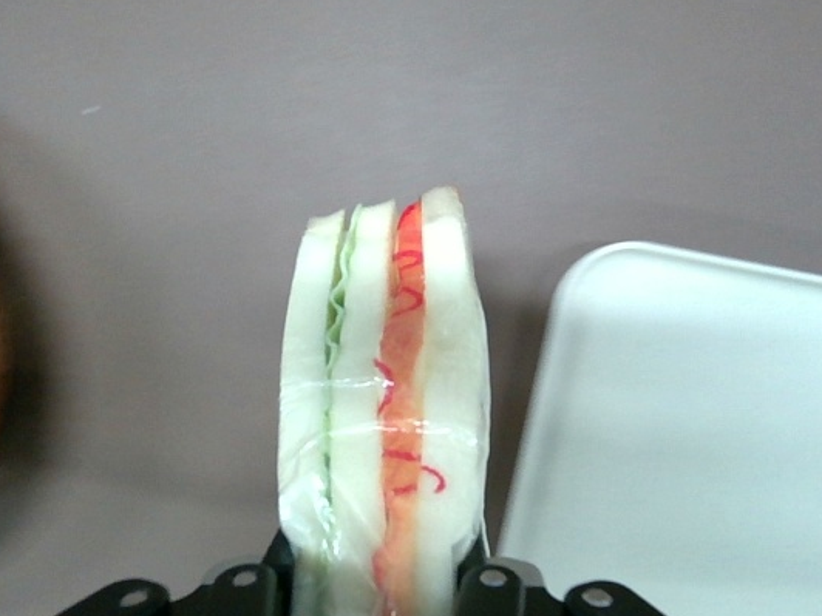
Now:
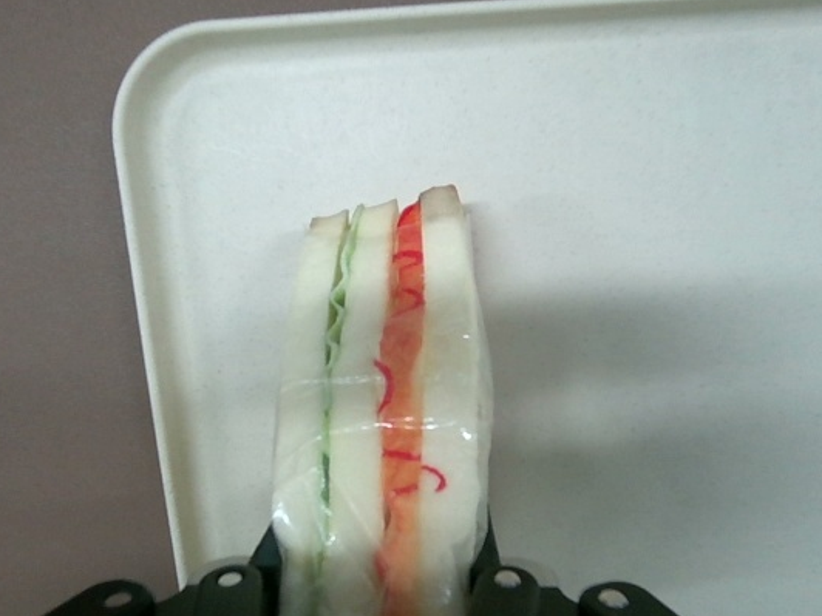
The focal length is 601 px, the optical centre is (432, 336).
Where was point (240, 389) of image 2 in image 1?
[579, 462]
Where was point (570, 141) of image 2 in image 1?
out of view
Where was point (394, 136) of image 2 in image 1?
[740, 331]
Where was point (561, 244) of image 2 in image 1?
out of view
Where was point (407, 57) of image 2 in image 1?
[766, 285]
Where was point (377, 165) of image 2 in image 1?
[722, 346]
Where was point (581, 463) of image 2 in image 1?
[787, 567]
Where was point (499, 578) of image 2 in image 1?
on the gripper
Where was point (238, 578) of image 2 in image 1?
on the gripper
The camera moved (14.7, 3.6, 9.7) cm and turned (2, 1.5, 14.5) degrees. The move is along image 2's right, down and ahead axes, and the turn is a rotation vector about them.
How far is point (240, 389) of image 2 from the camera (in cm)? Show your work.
Match in image 1: (579, 462)
Lens distortion: small
Without the rotation = (579, 462) rotated by (-2, -1.5, -14.5) degrees = (593, 444)
Shift in x = 593 - 240 = 353 px
Pixels from centre = 593 - 432 = 161 px
Depth = (focal length * move right - pixels from centre * move ahead) / shift = (601 * 14.7 - 161 * 9.7) / 353 = (8834.7 - 1561.7) / 353 = 7273 / 353 = 20.6 cm
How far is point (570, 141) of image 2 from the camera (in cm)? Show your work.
Match in image 1: out of view, so can't triangulate
Estimated depth: about 19.2 cm
